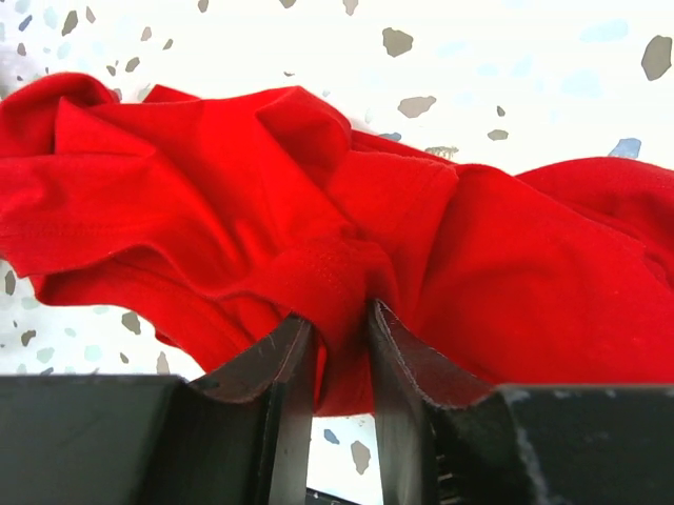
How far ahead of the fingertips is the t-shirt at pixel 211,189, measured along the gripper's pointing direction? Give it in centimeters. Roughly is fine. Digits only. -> 8
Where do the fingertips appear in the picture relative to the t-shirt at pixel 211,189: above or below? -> below
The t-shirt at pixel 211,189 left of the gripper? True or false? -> true
